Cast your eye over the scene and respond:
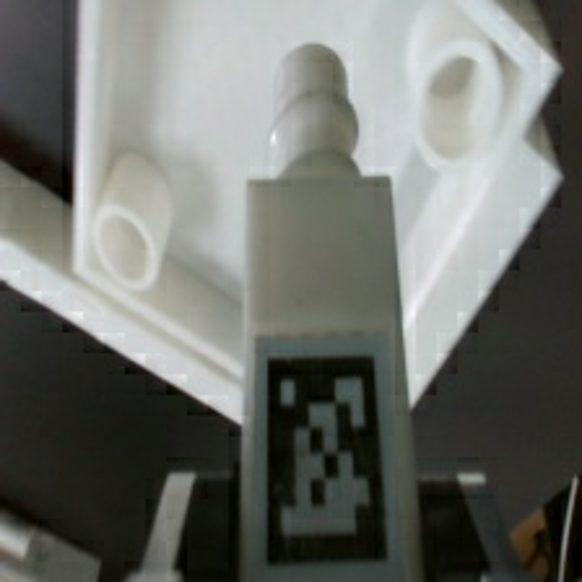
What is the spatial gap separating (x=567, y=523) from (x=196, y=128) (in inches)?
40.43

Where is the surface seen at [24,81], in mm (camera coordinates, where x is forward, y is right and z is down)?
(208, -137, -58)

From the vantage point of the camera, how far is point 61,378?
31.0 centimetres

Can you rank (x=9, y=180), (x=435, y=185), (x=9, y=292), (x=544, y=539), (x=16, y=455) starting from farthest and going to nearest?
(x=544, y=539), (x=16, y=455), (x=9, y=292), (x=9, y=180), (x=435, y=185)

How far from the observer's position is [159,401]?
310mm

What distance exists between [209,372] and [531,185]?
0.174 m

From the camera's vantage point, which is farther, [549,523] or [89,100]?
[549,523]

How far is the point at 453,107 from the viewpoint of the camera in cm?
18.2

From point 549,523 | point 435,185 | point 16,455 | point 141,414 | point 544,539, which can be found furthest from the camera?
point 544,539

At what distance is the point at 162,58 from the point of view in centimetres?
19.0

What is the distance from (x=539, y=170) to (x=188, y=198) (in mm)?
167

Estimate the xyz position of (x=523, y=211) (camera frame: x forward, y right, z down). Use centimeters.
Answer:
(18.1, 10.1, -1.9)

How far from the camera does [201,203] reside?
0.731ft

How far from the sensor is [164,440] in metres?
0.333

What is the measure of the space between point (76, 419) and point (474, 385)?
0.988 ft

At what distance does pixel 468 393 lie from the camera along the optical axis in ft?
0.877

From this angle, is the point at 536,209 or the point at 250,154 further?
the point at 250,154

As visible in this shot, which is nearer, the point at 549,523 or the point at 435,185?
the point at 435,185

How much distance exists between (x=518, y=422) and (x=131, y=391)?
27.3cm

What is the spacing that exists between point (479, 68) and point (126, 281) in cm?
17.9

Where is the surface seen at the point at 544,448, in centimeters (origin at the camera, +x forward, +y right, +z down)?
(28.1, 17.0, 6.2)

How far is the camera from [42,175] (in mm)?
232

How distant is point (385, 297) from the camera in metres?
0.076
